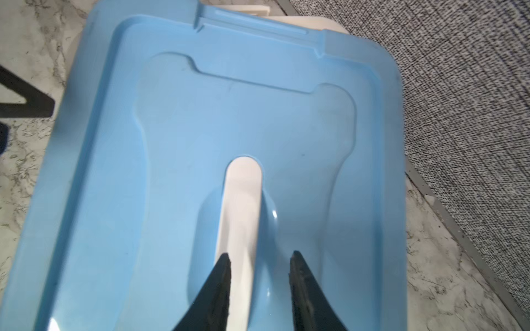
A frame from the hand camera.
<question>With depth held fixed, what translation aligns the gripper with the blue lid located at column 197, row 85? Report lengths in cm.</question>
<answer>left 4.0 centimetres / up 7.2 centimetres</answer>
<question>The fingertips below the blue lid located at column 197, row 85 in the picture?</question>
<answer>yes</answer>
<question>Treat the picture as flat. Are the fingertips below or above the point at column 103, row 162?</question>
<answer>below</answer>
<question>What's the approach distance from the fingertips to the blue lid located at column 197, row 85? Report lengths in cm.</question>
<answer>7.7 centimetres</answer>
